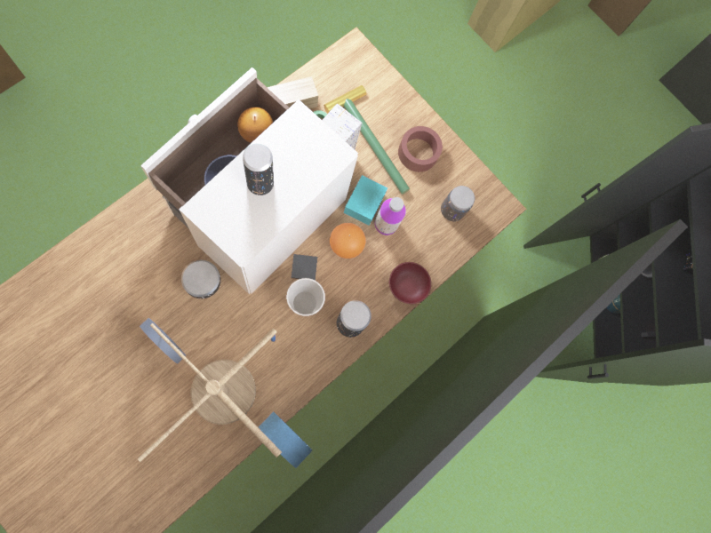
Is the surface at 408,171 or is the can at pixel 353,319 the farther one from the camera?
surface at 408,171
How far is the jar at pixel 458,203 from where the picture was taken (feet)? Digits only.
4.8
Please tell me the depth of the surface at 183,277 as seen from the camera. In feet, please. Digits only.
4.6
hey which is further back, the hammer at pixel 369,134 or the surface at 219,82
surface at 219,82
